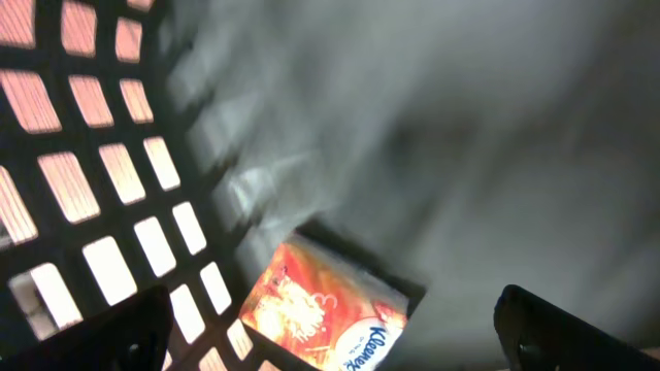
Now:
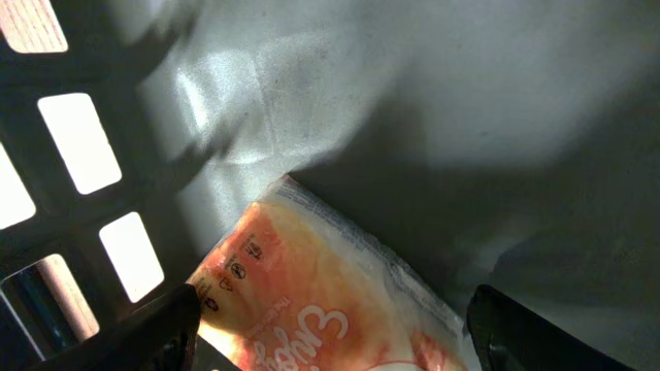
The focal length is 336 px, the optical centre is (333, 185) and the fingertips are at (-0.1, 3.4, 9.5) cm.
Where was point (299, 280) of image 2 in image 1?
[308, 280]
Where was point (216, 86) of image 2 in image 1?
[251, 187]
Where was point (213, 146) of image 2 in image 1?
[252, 220]
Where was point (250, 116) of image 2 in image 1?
[270, 201]
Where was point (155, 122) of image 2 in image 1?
[219, 211]
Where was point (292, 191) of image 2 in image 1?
[299, 236]
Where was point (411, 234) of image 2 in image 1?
[368, 253]
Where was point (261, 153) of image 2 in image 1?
[279, 219]
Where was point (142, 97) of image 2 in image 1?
[212, 199]
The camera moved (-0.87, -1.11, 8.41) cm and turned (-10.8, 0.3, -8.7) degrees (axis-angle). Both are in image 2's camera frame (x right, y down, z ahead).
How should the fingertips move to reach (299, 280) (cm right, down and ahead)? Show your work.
Match in image 1: (308, 280)
Lens distortion: small
Without the rotation = (308, 280) rotated by (10.8, -0.3, 8.7) degrees = (298, 210)
Shift in y = 210 - 280 = -70 px
Pixels from centre = 210 - 185 = 25 px
Depth = (focal length * move down - pixels from centre * move ahead) / shift = (336 * (-1.11) - 25 * 8.41) / (-70) = (-372.96 - 210.25) / (-70) = -583.21 / (-70) = 8.3 cm
Right of the camera = (x - centre x) * depth / focal length = (299 - 333) * 8.3 / 336 = -0.8 cm
Down from the camera = (y - centre y) * depth / focal length = (280 - 185) * 8.3 / 336 = 2.3 cm
From the fingertips = (right, down, depth) - fingertips = (-0.8, 2.3, 8.3) - (-0.1, 3.4, 9.5) = (-0.7, -1.1, -1.2) cm
Is that point where the fingertips would close? maybe
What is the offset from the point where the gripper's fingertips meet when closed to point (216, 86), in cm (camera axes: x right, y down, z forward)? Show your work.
Match in image 1: (251, 187)
Lens distortion: small
Without the rotation = (251, 187) rotated by (10.8, -0.3, 8.7) degrees = (253, 110)
Shift in x = 253 - 216 = 37 px
Pixels from centre = 253 - 333 = -80 px
Depth = (focal length * move right - pixels from centre * move ahead) / shift = (336 * (-0.87) - (-80) * 8.41) / 37 = (-292.32 - (-672.8)) / 37 = 380.48 / 37 = 10.3 cm
Right of the camera = (x - centre x) * depth / focal length = (216 - 333) * 10.3 / 336 = -3.6 cm
Down from the camera = (y - centre y) * depth / focal length = (86 - 185) * 10.3 / 336 = -3.0 cm
From the fingertips = (right, down, depth) - fingertips = (-3.6, -3.0, 10.3) - (-0.1, 3.4, 9.5) = (-3.5, -6.4, 0.8) cm
Is that point where the fingertips would close? no
